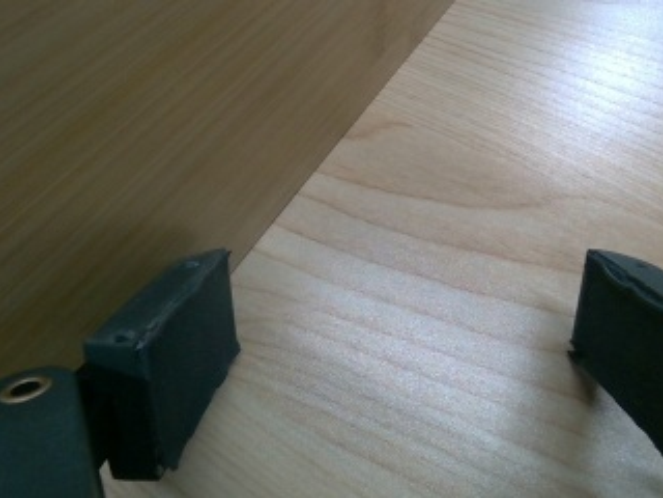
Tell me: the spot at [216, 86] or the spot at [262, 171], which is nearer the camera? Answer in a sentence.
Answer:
Of the spot at [216, 86] and the spot at [262, 171], nearest the camera position is the spot at [216, 86].
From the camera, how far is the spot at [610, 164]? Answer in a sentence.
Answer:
In this image, the depth of the spot at [610, 164] is roughly 0.121 meters.
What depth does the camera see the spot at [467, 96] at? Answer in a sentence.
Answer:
From where the picture was taken, the spot at [467, 96] is about 0.137 meters away.
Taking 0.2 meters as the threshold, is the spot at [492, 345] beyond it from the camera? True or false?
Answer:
false
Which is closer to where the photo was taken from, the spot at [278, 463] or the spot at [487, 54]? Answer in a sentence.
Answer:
Comparing the spot at [278, 463] and the spot at [487, 54], the smaller distance from the camera belongs to the spot at [278, 463].
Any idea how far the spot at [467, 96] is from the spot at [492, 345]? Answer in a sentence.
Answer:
In the real scene, the spot at [467, 96] and the spot at [492, 345] are separated by 0.079 meters, point to point.
